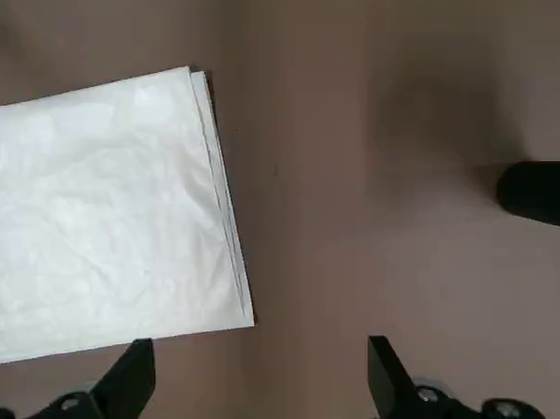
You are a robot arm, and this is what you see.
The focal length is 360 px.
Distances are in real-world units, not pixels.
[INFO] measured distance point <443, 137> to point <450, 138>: 1.3cm
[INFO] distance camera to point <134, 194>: 65.4cm
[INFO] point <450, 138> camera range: 62.0cm
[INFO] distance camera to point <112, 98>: 63.4cm
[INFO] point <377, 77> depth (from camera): 61.2cm
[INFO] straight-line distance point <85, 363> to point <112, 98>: 51.1cm
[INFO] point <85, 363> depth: 71.0cm
